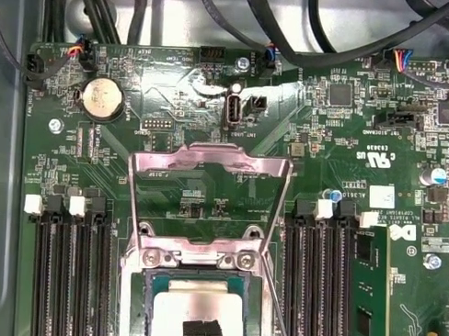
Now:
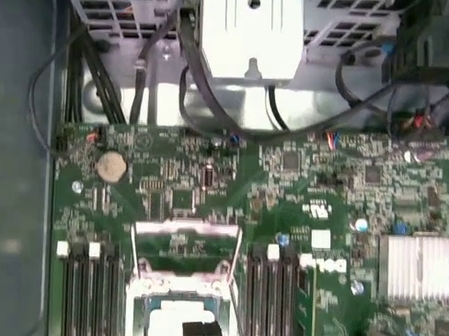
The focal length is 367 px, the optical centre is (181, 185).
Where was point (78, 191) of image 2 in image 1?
[57, 132]
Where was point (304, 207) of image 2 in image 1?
[359, 154]
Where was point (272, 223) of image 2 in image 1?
[318, 176]
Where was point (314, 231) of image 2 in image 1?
[372, 187]
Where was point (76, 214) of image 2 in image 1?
[55, 163]
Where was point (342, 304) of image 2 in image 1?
[412, 284]
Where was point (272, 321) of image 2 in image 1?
[320, 307]
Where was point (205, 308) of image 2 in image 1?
[229, 291]
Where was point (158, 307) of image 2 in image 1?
[165, 288]
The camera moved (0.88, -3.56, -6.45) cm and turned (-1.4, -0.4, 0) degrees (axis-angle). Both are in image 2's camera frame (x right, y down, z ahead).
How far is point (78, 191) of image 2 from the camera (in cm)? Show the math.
Same point in image 1: (57, 132)
Lens distortion: small
Without the rotation = (57, 132) rotated by (1.4, 0.4, 0) degrees = (59, 123)
Disparity in y = 123 - 191 = -68 px
Pixels from centre = 123 - 185 = -62 px
Depth = (focal length · move down - pixels from centre · move ahead) / disparity = (367 · (-3.56) - (-62) · (-6.45)) / (-68) = (-1306.52 - 399.9) / (-68) = -1706.42 / (-68) = 25.1 cm
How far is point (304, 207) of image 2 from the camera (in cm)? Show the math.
Same point in image 1: (359, 154)
Lens distortion: small
Without the rotation = (359, 154) rotated by (1.4, 0.4, 0) degrees = (363, 145)
Disparity in y = 145 - 207 = -62 px
Pixels from centre = 145 - 185 = -40 px
Depth = (focal length · move down - pixels from centre · move ahead) / disparity = (367 · (-3.56) - (-40) · (-6.45)) / (-62) = (-1306.52 - 258) / (-62) = -1564.52 / (-62) = 25.2 cm
